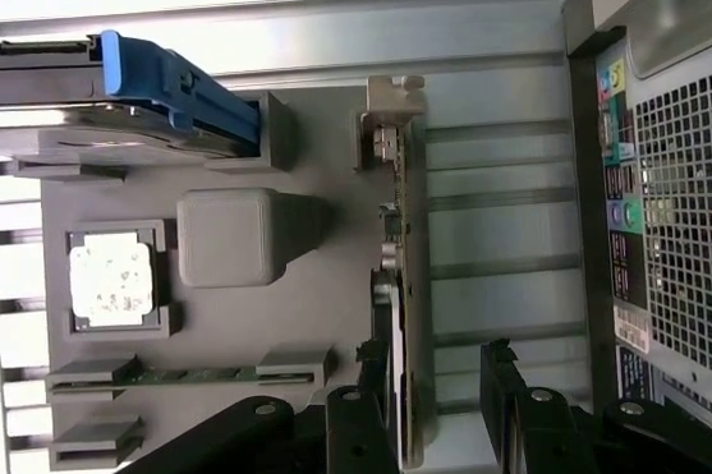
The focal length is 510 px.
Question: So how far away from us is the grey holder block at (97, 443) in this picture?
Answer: It's about 25.9cm away.

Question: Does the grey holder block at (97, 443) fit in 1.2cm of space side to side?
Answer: no

